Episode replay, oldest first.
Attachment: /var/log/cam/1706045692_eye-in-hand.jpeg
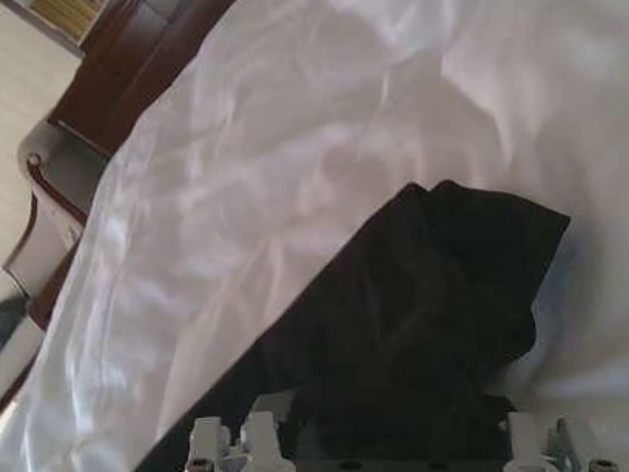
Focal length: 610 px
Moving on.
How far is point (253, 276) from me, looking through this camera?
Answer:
Approximately 43.8 centimeters.
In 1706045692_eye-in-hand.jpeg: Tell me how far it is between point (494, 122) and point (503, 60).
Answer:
3.5 centimeters
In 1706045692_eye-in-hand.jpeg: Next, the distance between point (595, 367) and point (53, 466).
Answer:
Straight line: 51.7 centimeters.
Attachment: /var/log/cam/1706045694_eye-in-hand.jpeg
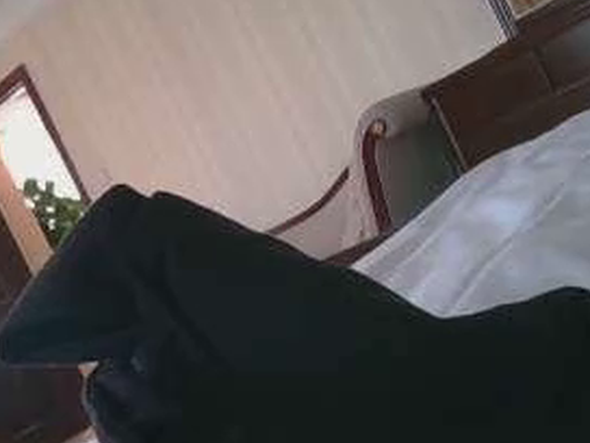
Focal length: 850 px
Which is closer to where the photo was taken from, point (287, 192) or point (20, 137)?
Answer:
Point (287, 192).
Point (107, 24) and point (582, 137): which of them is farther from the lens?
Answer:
The more distant is point (107, 24).
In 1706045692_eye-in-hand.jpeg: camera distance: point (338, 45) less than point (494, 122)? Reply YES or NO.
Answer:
NO
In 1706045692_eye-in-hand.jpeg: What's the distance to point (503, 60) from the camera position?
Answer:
About 30.6 centimeters from the camera.
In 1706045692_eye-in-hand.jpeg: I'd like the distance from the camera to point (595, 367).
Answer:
Approximately 18.3 centimeters.
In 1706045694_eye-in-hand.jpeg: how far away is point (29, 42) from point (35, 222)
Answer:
~126.5 centimeters
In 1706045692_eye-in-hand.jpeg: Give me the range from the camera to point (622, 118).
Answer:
The depth is 21.8 centimeters.
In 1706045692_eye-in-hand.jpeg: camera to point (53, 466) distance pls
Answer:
I'd estimate 54.9 centimeters.
